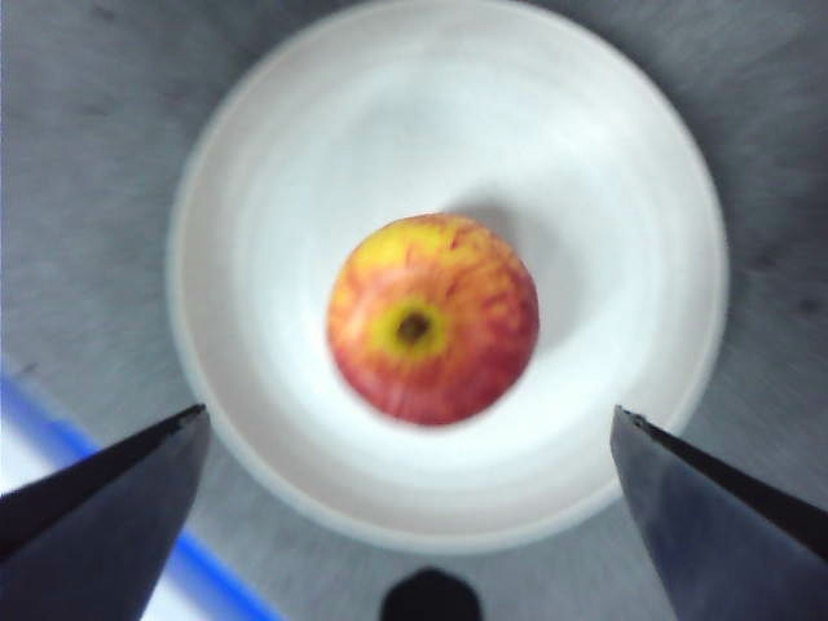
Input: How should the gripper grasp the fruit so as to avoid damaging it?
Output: Gently, by its sides, to prevent bruising
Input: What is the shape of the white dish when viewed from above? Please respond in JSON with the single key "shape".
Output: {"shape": "round"}
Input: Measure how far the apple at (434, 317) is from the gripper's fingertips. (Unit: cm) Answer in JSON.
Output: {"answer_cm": 4.5}
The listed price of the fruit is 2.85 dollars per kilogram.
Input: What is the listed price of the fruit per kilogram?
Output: 2.85 dollars
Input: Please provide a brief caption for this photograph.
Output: Fruit in a white dish
